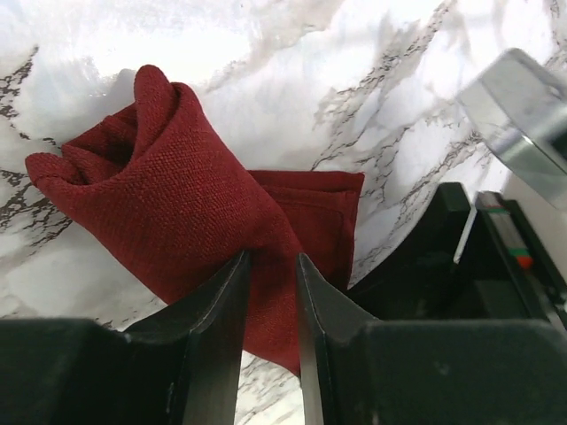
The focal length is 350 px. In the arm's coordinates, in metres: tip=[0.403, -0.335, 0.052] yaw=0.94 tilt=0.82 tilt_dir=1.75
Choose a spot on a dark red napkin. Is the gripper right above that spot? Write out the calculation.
Dark red napkin: at (151, 181)
Going straight down, the gripper lands at: (264, 256)
Gap right in the picture: about -0.045 m
Gap up in the picture: about 0.040 m
Picture right, in the arm's axes = (cos(yaw), sin(yaw)) = (cos(0.94), sin(0.94)) = (0.590, 0.808)
Picture up, in the arm's axes = (-sin(yaw), cos(yaw)) = (-0.808, 0.590)
Move = gap right * picture right + gap up * picture up = -0.045 * (0.590, 0.808) + 0.040 * (-0.808, 0.590) = (-0.059, -0.013) m
Target = tip + move = (0.403, -0.335) + (-0.059, -0.013) = (0.344, -0.348) m
Length of the move = sqrt((-0.059)^2 + (-0.013)^2) = 0.060 m
Lined up (within 0.02 m)? 0.060 >= 0.02, so no
